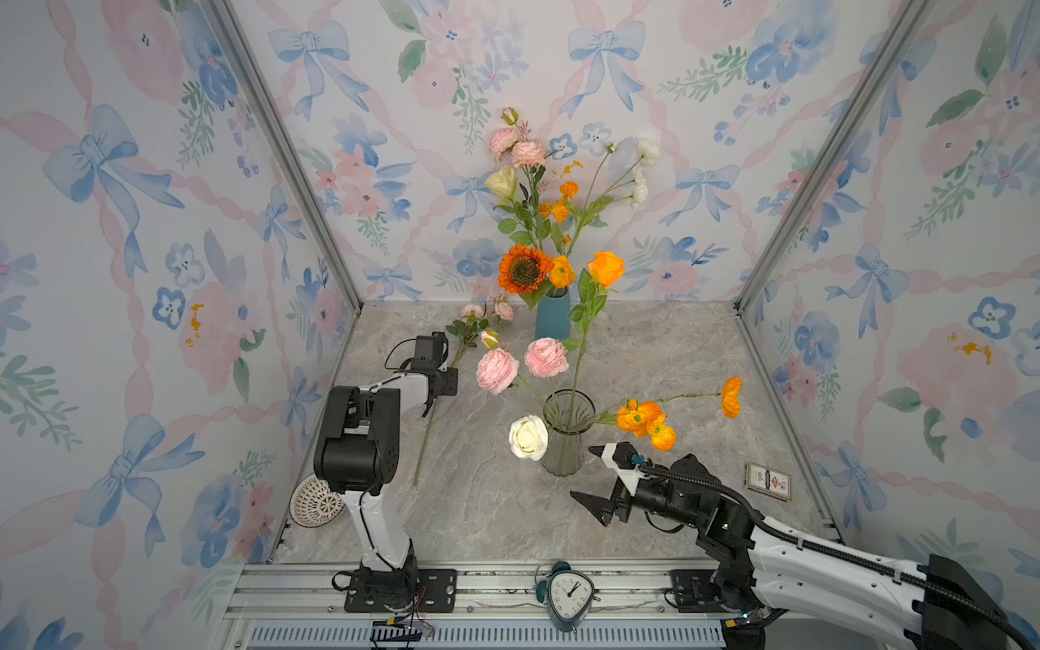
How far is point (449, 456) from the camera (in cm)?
92.8
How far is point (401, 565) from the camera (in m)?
0.645
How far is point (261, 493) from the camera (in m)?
0.833
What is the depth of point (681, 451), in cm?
93.8
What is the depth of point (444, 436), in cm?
95.8
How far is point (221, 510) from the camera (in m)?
0.720
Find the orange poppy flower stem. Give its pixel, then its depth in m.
(563, 272), 0.736 m
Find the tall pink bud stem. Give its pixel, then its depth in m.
(510, 115), 0.817 m
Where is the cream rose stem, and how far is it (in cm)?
(501, 182), 84.5 cm
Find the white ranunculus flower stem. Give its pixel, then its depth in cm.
(633, 188), 85.4 cm
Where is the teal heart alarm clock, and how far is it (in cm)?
(569, 595), 71.7 cm
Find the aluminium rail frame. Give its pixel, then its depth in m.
(499, 609), 0.744 m
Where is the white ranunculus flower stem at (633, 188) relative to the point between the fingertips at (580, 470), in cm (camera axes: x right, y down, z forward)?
12.7, -56.2, 11.5
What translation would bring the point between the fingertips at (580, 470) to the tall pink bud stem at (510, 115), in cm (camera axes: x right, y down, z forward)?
-13.2, -69.5, 7.8
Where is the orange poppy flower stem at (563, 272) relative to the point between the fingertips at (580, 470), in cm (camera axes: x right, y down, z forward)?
-3.2, -36.3, -0.3
